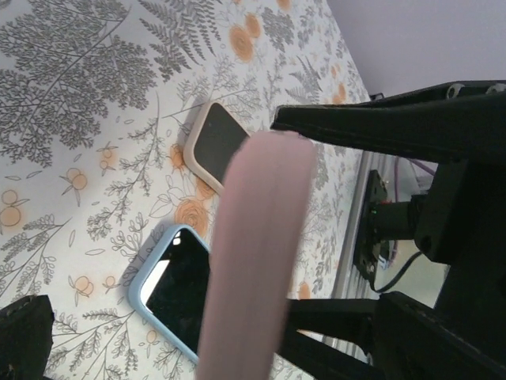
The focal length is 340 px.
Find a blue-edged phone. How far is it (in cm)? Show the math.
Position in the image: (169, 285)
Endpoints: (162, 333), (176, 225)
Span in the image = √((176 − 162)² + (333 − 225)²) = 109 px
Real span ≈ 7.9 cm
Depth = focal length × real span / span in the image = 340 × 7.9 / 109 = 24.6 cm
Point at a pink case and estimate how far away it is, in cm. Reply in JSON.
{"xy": [262, 209], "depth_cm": 5.3}
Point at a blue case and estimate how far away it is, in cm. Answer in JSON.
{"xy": [160, 248], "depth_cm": 25.4}
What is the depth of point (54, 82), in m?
0.22
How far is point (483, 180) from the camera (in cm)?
12.8
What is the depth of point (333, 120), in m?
0.10
